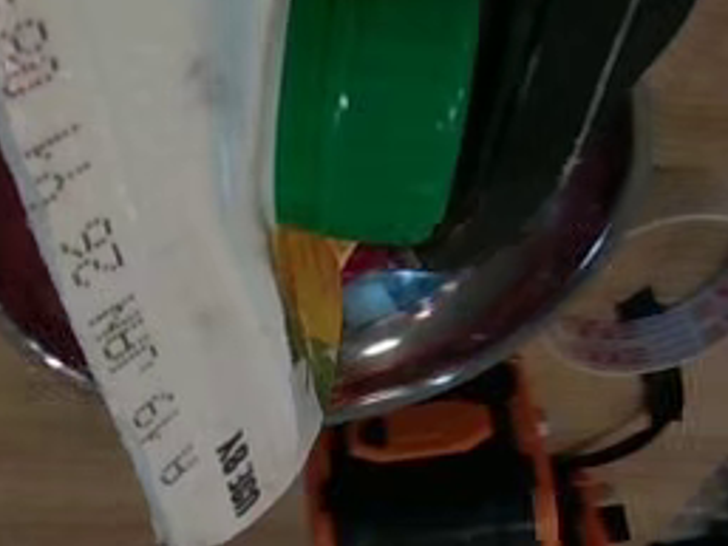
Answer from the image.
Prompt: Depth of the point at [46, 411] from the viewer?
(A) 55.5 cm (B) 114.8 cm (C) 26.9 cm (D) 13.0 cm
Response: (A) 55.5 cm

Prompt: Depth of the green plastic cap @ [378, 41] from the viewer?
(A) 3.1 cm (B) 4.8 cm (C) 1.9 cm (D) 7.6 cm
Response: (D) 7.6 cm

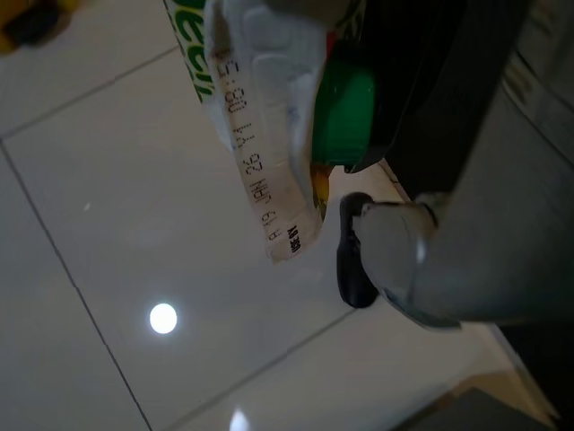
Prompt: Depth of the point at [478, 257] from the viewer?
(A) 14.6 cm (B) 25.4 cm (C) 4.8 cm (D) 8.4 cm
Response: (A) 14.6 cm

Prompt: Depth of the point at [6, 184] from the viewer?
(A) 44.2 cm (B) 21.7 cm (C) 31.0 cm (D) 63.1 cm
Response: (D) 63.1 cm

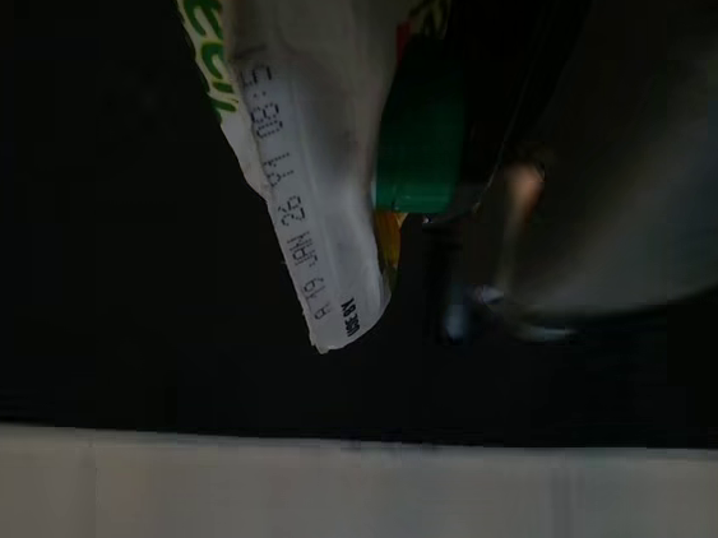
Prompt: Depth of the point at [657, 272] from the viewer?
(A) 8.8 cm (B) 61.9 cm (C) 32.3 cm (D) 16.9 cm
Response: (D) 16.9 cm

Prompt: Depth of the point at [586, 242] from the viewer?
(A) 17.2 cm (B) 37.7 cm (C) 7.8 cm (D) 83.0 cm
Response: (A) 17.2 cm

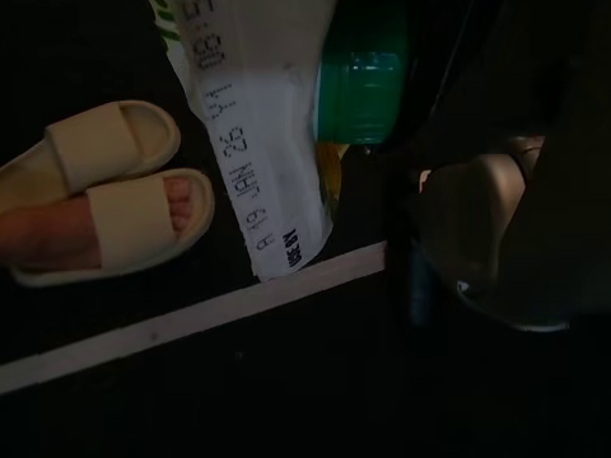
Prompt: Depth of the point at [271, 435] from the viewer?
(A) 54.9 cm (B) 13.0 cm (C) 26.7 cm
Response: (A) 54.9 cm

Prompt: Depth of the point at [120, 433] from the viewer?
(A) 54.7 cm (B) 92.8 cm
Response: (A) 54.7 cm

